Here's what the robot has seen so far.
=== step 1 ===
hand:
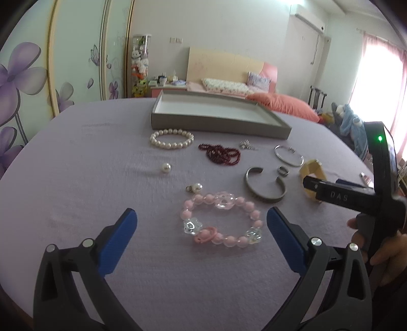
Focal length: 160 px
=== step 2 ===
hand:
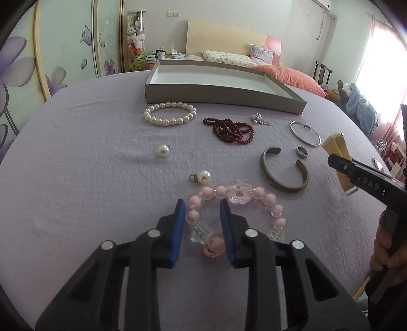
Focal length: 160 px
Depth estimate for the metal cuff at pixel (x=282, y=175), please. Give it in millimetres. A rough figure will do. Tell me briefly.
Its depth is about 167 mm.
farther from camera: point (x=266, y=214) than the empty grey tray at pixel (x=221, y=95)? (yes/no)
no
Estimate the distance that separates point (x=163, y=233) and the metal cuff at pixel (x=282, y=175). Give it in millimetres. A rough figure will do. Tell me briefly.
roughly 150 mm
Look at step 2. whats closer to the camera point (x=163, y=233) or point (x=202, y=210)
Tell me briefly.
That's point (x=163, y=233).
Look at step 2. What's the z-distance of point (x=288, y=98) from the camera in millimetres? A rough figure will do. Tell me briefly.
Looks like 255 mm.
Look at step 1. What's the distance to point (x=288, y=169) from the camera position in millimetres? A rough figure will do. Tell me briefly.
About 260 mm.
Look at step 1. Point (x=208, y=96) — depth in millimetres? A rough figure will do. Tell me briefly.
Roughly 460 mm from the viewpoint.
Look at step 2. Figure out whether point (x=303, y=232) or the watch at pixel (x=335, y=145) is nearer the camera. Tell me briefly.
Point (x=303, y=232) is in front.
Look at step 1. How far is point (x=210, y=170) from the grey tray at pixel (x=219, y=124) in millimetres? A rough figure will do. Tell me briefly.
approx 122 mm
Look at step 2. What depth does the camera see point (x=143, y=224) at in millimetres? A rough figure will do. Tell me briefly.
Looks like 115 mm.
